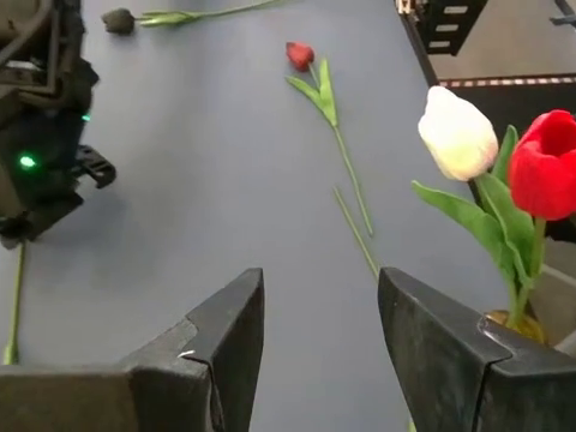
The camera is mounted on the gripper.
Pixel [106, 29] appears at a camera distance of 23.8 in.
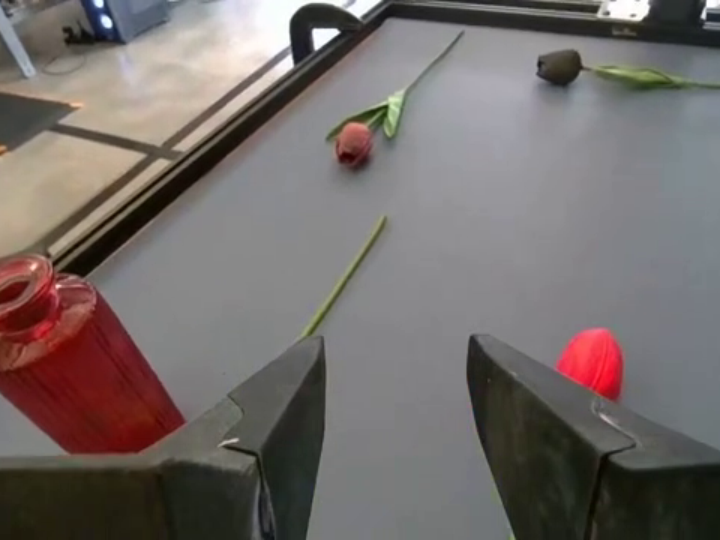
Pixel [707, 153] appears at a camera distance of 16.8 in.
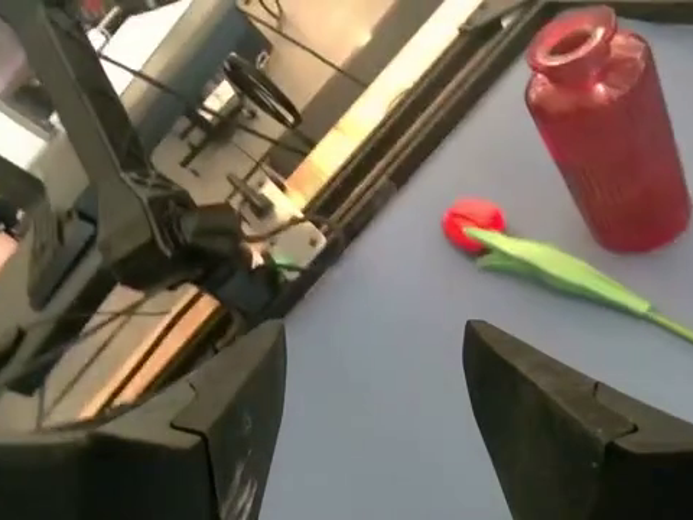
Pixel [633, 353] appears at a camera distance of 9.6 in.
